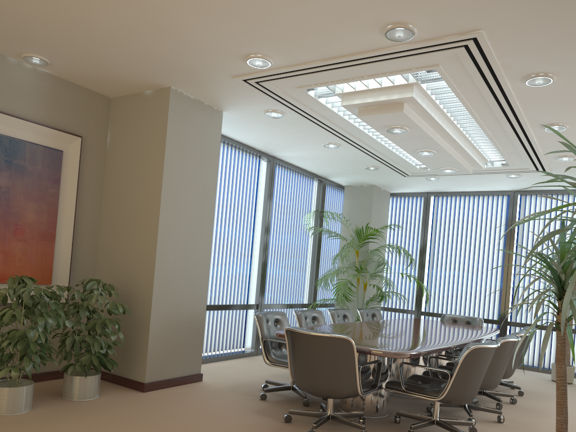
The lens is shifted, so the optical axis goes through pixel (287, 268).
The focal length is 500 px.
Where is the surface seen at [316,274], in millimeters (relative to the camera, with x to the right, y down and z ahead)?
(519, 98, 8890)

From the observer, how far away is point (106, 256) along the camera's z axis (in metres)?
5.34

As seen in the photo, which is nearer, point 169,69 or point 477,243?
point 169,69

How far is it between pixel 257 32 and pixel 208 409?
125 inches

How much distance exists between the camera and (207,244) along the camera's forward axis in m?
5.51

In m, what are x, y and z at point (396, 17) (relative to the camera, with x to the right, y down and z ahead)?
(0.72, -1.66, 3.28)

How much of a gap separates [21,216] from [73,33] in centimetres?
176

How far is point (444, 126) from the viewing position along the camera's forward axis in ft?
17.1

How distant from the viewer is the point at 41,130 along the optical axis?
477 centimetres

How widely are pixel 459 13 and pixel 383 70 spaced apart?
3.26ft

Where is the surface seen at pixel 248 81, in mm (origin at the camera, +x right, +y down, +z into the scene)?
(-361, -1731, 4580)

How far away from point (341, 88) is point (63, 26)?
2396 millimetres

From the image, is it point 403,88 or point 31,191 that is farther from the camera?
point 31,191

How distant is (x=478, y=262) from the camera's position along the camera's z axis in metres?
9.00

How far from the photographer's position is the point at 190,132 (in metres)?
5.20

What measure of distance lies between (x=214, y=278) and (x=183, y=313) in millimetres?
1557

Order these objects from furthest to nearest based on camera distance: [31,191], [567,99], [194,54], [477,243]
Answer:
[477,243] → [31,191] → [567,99] → [194,54]

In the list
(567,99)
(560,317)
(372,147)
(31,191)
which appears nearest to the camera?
(560,317)

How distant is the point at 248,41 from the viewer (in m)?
3.82

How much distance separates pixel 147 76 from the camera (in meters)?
4.71

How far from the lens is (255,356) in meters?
7.46

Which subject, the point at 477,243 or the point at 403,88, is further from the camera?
the point at 477,243

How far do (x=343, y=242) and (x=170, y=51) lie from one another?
5.81m
